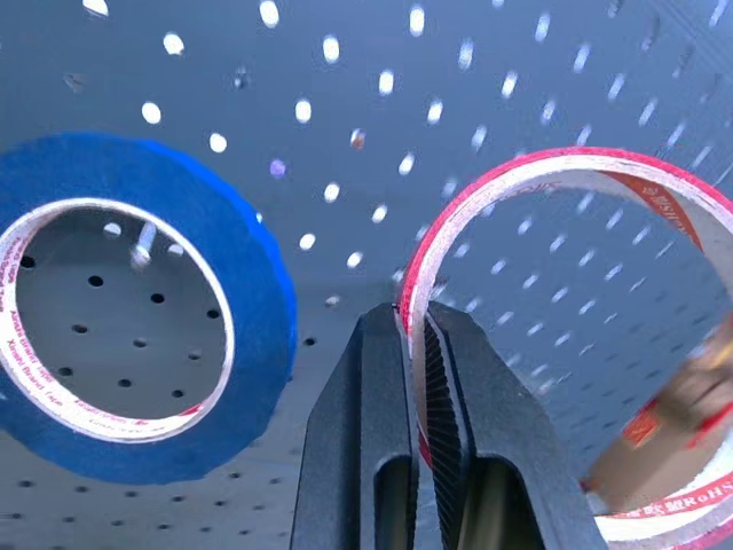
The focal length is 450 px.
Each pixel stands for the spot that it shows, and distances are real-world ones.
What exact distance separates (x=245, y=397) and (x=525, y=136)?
0.456 ft

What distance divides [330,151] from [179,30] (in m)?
0.06

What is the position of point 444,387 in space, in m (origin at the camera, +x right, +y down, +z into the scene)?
(0.013, 0.018, 0.072)

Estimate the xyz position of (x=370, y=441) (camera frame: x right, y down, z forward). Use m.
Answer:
(0.001, 0.023, 0.061)

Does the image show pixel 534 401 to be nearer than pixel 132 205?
Yes

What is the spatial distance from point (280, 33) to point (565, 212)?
13.6cm

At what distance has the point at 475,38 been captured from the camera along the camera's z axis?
0.15 metres

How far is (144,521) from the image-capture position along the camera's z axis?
0.21 m

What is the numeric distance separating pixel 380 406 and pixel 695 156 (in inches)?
8.45

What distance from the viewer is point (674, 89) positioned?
18.3 cm

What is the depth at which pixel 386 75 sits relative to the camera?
0.15 meters

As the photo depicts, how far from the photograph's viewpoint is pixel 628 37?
0.17 m

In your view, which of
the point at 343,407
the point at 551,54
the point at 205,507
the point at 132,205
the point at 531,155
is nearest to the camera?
the point at 343,407

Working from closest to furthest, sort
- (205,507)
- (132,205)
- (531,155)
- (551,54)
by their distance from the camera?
(531,155) < (132,205) < (551,54) < (205,507)

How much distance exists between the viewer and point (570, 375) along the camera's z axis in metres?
0.25

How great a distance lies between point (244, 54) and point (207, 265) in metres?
0.06

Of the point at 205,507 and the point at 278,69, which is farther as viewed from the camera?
the point at 205,507

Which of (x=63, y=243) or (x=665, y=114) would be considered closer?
(x=63, y=243)

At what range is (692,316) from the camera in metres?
0.26

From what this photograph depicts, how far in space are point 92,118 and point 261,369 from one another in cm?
8.9

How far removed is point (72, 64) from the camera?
0.403 feet

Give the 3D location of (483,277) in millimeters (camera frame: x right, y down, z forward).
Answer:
(53, 1, 197)

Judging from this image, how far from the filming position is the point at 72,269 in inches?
5.82
